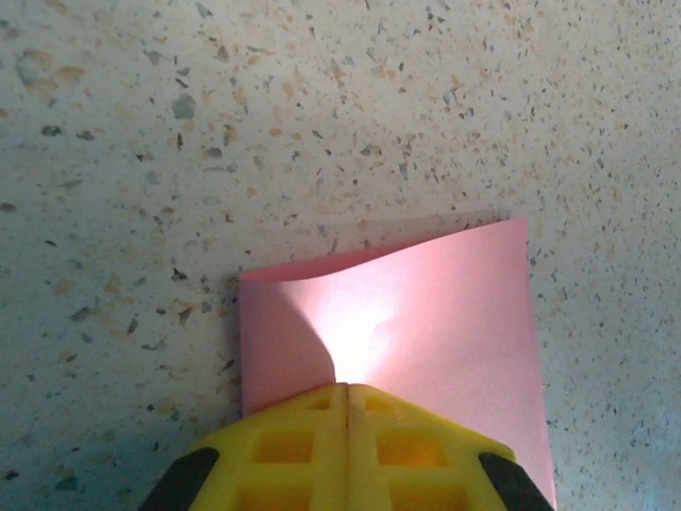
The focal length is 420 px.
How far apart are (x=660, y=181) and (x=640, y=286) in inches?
2.07

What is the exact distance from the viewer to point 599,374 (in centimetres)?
15.5

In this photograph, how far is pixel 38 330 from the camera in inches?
2.61

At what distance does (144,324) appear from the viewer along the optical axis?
0.075m

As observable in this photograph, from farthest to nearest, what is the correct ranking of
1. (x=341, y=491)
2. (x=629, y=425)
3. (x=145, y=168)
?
(x=629, y=425), (x=145, y=168), (x=341, y=491)

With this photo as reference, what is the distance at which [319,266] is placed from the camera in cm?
9.3

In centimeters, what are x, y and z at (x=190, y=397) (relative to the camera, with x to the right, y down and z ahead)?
(-2.8, 2.7, 7.8)

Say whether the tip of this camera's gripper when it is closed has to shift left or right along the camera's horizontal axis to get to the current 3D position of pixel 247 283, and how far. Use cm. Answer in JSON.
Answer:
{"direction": "left", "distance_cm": 2.0}

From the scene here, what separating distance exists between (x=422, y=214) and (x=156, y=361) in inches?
2.85

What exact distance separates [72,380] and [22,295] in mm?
16

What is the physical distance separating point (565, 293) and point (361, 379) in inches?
3.55

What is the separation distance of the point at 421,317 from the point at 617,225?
0.113m

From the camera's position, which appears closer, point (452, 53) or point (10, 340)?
point (10, 340)

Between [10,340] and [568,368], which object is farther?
[568,368]

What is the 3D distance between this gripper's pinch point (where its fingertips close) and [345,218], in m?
0.043

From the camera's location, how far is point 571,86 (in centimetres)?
15.1

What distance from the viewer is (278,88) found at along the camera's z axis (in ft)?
0.294

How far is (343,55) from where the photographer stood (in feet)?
0.324

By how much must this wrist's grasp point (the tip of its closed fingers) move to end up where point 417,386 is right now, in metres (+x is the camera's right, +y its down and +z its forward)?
(0.018, -0.001, 0.012)

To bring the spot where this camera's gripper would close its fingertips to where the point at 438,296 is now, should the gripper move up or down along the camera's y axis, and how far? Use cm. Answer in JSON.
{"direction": "up", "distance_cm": 2.3}

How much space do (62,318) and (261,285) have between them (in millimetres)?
34

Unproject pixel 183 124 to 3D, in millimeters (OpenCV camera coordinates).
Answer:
(-30, -25, 79)

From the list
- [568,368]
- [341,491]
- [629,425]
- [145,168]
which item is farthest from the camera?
[629,425]

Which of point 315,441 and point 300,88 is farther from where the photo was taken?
point 300,88

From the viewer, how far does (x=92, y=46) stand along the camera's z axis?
71mm

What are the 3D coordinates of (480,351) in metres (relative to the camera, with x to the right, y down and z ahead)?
(0.040, 0.027, 0.117)

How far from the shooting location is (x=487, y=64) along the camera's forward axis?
0.126 m
